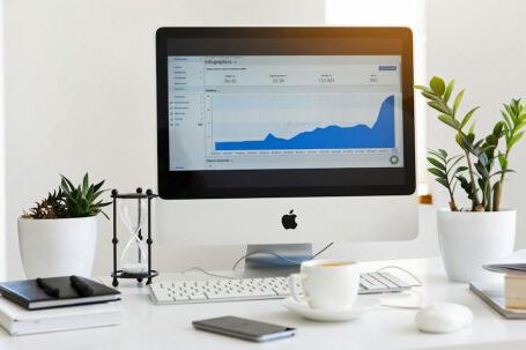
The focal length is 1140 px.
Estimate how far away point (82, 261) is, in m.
1.976
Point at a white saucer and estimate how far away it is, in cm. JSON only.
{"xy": [332, 313], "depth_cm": 163.7}
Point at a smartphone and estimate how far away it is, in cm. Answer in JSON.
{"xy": [244, 328], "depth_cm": 159.7}
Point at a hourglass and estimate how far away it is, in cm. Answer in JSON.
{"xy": [135, 238], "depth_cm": 202.8}
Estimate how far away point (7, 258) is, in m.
2.594
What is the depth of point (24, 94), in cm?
258.4
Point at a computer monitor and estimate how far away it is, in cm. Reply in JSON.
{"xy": [286, 134], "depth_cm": 211.2}
